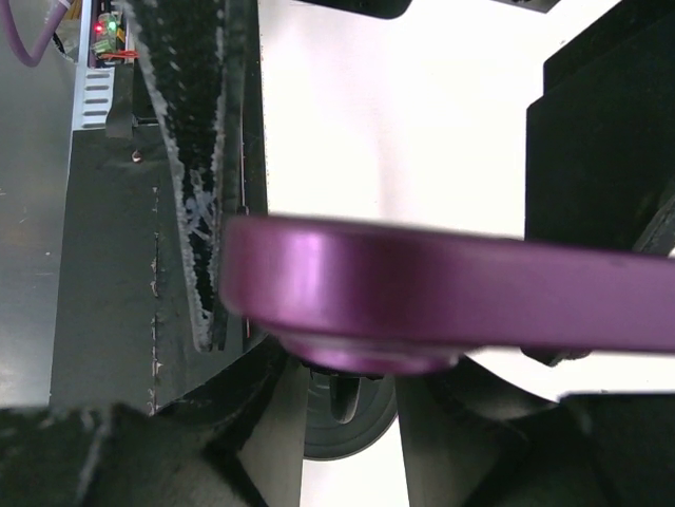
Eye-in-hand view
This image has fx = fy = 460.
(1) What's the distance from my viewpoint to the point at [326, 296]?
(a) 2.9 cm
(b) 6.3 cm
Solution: b
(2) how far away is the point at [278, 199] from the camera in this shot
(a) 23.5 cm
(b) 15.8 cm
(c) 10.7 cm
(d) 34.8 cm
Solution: d
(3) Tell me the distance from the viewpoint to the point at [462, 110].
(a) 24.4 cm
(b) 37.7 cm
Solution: b
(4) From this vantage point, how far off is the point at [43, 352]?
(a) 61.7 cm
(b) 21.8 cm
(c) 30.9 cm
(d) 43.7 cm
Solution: c
